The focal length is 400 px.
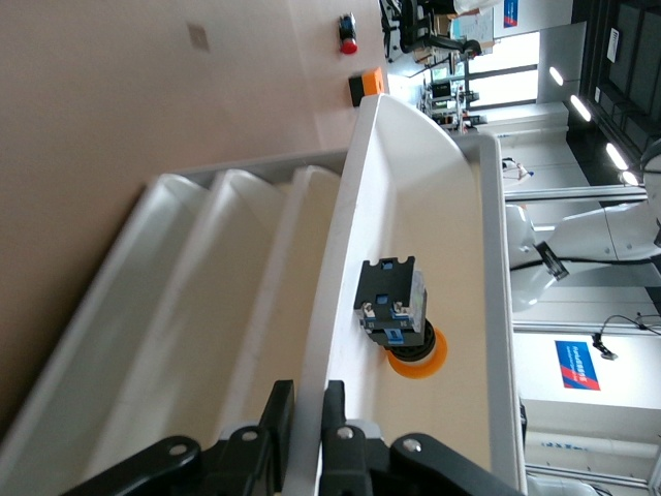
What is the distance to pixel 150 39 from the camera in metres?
0.350

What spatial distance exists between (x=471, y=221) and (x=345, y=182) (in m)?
0.130

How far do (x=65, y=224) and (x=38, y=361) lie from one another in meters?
0.091

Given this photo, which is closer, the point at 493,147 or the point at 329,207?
the point at 493,147

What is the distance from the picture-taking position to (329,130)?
771 millimetres

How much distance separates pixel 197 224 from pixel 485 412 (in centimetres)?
23.0

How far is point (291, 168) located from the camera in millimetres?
313

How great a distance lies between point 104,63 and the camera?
12.06 inches

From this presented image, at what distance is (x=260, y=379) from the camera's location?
222 millimetres

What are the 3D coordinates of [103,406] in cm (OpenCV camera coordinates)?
(-15.5, 10.4, 26.7)

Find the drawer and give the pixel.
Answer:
(346, 280)

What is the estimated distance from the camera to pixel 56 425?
0.246 m

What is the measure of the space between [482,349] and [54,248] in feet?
0.965

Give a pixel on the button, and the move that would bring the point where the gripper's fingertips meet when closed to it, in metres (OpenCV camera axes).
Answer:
(395,308), offset (0.044, -0.032, 0.056)

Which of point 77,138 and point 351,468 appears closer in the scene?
point 351,468

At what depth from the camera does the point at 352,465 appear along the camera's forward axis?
9.8 centimetres

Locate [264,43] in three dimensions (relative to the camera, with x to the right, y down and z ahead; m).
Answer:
(-0.094, -0.286, 0.545)

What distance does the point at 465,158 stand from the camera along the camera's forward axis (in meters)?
0.294

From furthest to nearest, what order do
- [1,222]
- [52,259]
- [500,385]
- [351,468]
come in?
[52,259] → [1,222] → [500,385] → [351,468]
